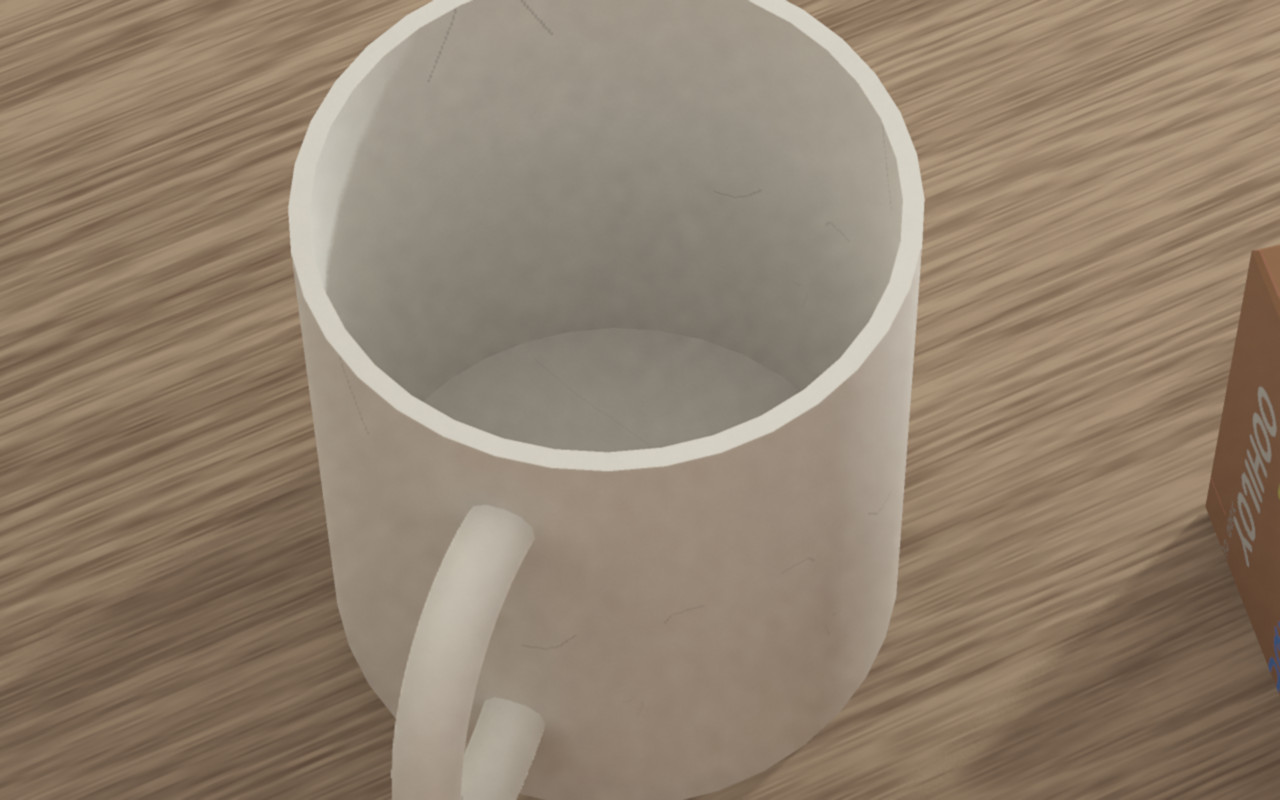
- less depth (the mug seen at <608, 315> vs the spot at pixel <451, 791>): spot at pixel <451, 791>
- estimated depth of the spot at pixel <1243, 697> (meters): 0.682
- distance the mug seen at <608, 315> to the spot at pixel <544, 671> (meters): 0.091
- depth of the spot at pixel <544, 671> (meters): 0.640
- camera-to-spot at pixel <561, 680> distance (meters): 0.641
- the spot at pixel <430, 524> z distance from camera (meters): 0.619
